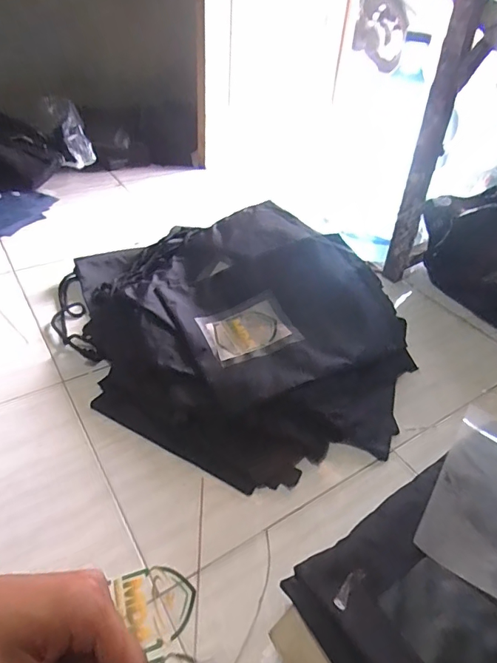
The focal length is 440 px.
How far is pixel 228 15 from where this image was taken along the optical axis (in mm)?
1122

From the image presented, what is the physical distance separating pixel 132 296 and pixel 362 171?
1.17 metres

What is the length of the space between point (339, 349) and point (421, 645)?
0.41 meters

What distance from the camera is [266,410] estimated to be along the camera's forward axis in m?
0.69

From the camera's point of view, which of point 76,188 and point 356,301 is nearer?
point 356,301

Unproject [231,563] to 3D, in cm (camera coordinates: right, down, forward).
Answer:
(-2.1, 28.6, 54.7)

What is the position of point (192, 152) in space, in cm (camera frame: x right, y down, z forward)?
(-19.9, -63.8, 158.6)

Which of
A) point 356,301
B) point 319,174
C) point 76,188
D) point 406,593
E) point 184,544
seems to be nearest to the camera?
point 406,593

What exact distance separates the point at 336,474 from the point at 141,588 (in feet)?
0.98

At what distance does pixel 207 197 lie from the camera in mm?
1443

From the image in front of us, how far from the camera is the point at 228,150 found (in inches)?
53.93

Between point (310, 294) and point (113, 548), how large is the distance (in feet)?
1.65

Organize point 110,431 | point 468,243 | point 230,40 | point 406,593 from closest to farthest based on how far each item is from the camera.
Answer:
point 406,593 → point 110,431 → point 468,243 → point 230,40

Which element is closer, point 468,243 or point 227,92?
point 468,243

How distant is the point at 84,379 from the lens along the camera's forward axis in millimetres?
760

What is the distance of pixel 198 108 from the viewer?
141.8 centimetres

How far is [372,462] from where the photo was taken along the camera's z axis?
663 mm

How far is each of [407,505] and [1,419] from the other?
606 mm

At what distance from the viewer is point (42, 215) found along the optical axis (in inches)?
46.70

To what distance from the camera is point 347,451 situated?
0.67 metres

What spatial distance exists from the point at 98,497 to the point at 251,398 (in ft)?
0.84

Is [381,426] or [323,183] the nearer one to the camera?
[381,426]

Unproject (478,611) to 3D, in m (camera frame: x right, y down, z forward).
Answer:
(0.229, 0.279, 0.442)
